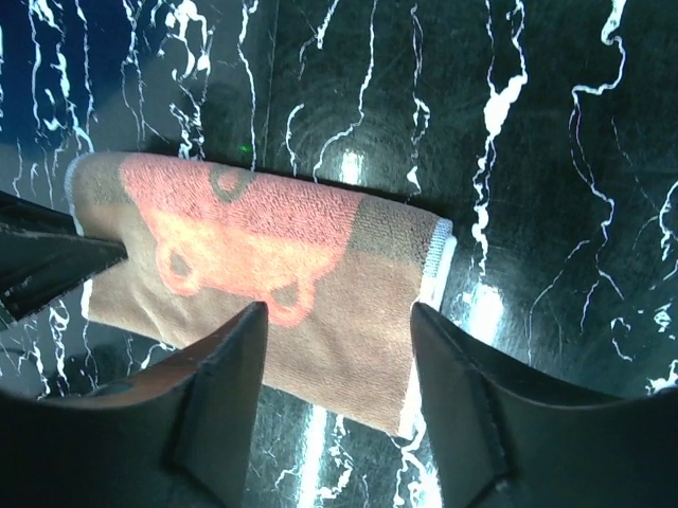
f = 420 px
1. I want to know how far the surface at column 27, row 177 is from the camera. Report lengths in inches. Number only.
13.5
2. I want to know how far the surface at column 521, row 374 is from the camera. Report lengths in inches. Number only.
3.3
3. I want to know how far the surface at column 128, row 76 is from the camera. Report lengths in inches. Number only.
10.8
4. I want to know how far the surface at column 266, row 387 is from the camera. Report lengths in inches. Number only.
11.8
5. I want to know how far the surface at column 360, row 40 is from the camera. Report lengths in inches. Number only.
8.3
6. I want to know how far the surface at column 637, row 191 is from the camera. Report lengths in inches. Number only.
7.2
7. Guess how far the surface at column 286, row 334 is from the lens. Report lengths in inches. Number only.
10.0
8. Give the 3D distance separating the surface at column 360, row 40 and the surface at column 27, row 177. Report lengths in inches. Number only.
12.1
